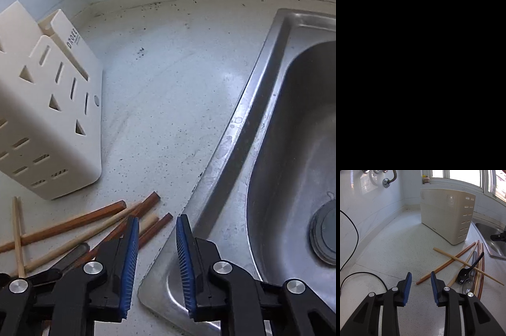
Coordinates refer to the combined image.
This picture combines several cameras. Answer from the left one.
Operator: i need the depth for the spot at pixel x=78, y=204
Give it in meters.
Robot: 0.221
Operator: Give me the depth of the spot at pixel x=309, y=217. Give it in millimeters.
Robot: 281
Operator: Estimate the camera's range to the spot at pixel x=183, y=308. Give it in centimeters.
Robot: 13.7
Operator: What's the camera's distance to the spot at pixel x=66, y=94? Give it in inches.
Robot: 8.1
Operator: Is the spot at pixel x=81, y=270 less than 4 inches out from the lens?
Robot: Yep.
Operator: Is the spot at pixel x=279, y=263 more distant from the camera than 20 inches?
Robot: Nope.
